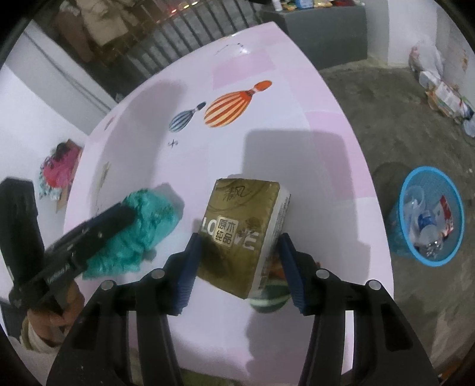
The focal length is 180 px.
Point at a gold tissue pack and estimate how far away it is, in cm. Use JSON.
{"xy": [240, 232], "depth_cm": 10.8}
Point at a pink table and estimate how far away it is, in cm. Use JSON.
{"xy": [341, 142], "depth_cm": 14.2}
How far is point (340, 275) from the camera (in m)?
0.106
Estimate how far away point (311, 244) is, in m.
0.121
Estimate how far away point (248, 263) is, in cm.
10.0
